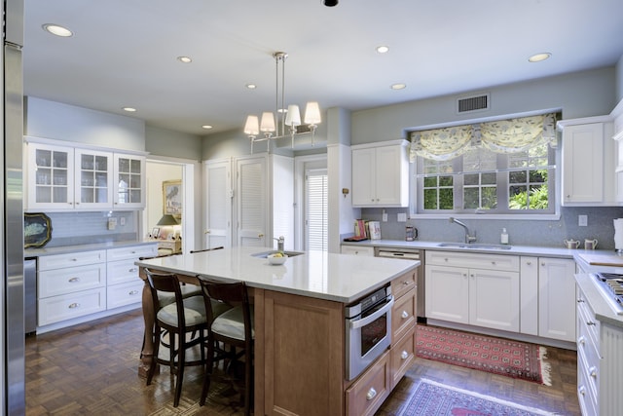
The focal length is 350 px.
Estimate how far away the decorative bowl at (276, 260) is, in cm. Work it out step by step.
Opposite edges: (267, 258), (287, 258)
Actual size ≈ 15.4 cm
Size in pixels = 287 - 267 = 20 px
Distance = focal length · actual size / size in pixels = 350 · 15.4 / 20 = 269.5 cm
